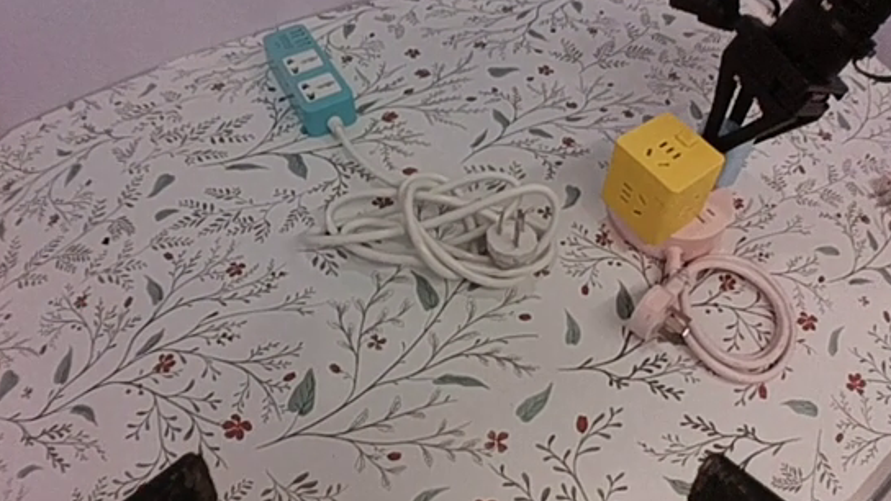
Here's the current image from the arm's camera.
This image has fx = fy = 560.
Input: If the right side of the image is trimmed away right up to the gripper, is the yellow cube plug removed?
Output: yes
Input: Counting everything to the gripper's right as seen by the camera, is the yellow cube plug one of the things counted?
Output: yes
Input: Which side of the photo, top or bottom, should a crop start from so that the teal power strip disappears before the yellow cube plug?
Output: top
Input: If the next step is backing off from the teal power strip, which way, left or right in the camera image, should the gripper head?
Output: right
